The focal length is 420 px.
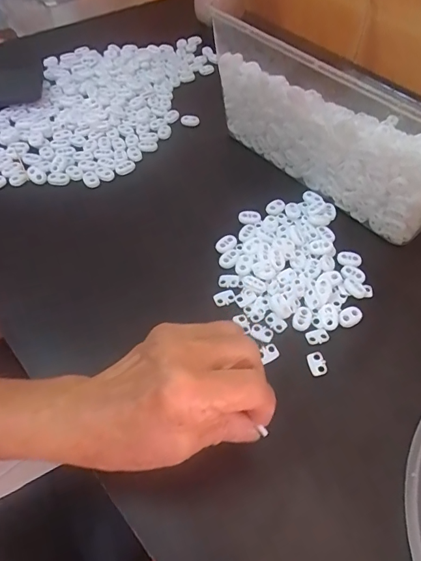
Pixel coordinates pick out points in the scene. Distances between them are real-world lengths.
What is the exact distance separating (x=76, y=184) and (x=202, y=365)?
12.39 inches

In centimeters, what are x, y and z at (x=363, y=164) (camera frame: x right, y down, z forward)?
(13.9, -10.5, 36.9)

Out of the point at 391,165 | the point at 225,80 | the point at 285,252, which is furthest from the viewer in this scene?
the point at 225,80

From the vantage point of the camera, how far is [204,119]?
527 mm

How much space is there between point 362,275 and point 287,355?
0.358 ft

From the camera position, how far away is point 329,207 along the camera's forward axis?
42.7 centimetres

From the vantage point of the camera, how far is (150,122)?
0.510 m

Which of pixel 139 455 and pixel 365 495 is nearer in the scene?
pixel 139 455

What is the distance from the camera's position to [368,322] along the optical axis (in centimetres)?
36.0

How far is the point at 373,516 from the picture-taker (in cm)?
27.4

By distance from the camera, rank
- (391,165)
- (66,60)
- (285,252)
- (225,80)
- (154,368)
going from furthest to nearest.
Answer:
(66,60), (225,80), (285,252), (391,165), (154,368)

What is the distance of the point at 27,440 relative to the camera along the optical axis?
233 millimetres

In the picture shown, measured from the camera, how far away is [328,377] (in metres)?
0.327

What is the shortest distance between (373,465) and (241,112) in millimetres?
369

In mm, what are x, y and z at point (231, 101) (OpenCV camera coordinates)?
(24, -203, 465)

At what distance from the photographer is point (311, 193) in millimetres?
437

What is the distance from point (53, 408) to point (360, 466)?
203mm

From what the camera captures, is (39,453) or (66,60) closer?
(39,453)

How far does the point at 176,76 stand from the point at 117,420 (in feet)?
1.650

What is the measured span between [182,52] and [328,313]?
1.607 feet

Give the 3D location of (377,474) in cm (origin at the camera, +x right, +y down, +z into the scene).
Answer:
(11.3, 13.1, 28.6)

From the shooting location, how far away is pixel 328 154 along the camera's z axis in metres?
0.395
